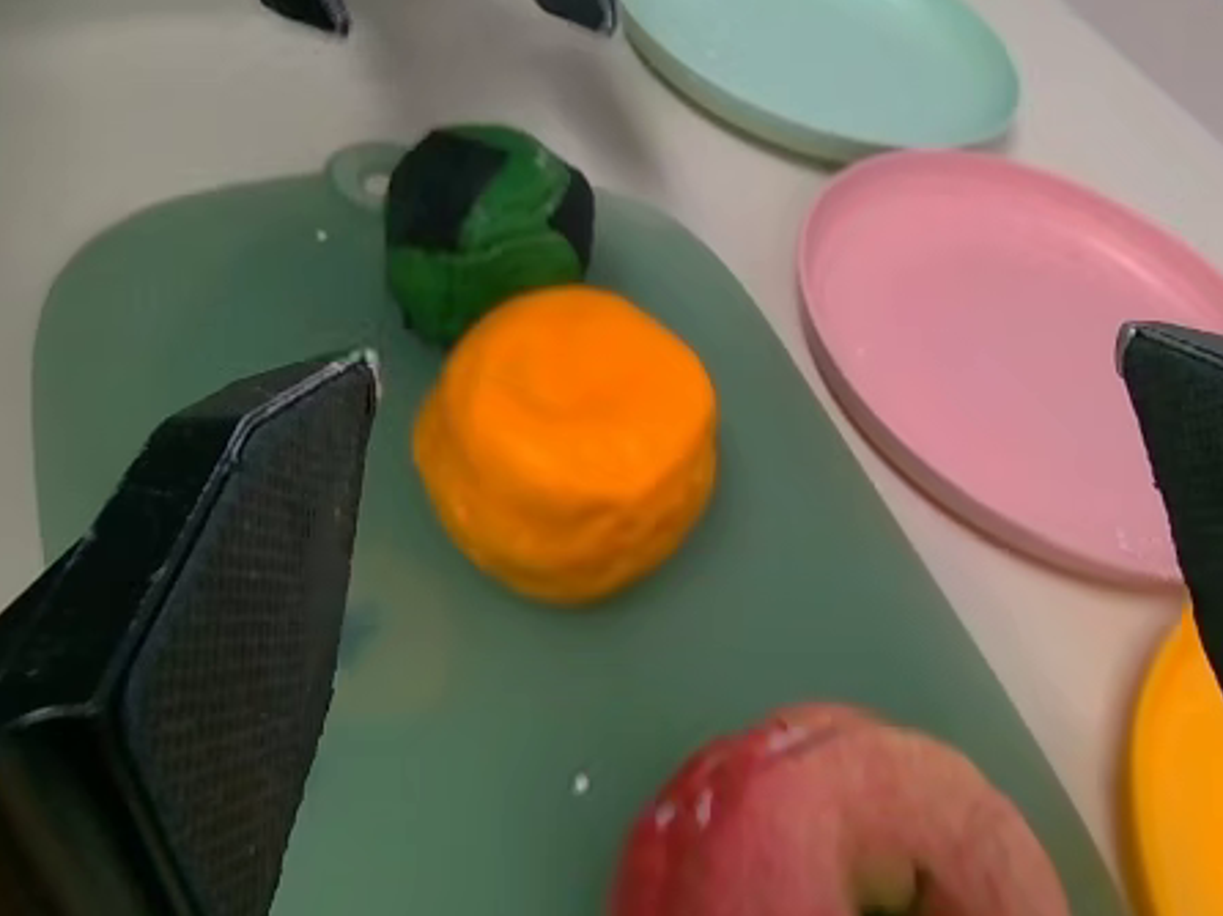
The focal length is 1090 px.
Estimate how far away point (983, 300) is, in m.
0.40
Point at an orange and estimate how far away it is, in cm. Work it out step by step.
Location: (566, 420)
Edges: (482, 569), (655, 322)
Span in pixels = √((655 − 482)² + (569 − 322)²) = 302 px
True span ≈ 7.0 cm
Depth = focal length × true span ÷ span in pixels = 1090 × 7.0 ÷ 302 = 25.3 cm
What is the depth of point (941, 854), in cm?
18.0
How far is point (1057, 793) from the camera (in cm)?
26.4
